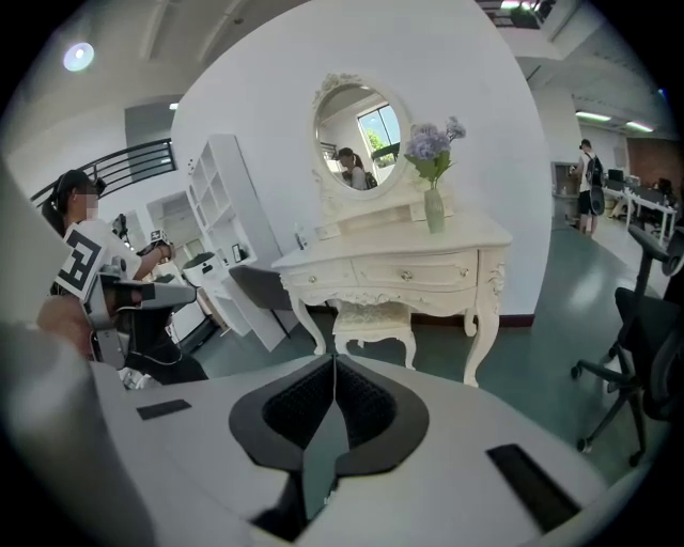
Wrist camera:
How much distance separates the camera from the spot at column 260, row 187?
116.3 cm
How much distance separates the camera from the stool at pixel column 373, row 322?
68.1 cm
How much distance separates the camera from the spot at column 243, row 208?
115.0 cm
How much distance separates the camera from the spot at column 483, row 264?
35.1 cm
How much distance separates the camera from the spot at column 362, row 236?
69.9 cm
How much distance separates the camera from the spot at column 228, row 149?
97.2 cm
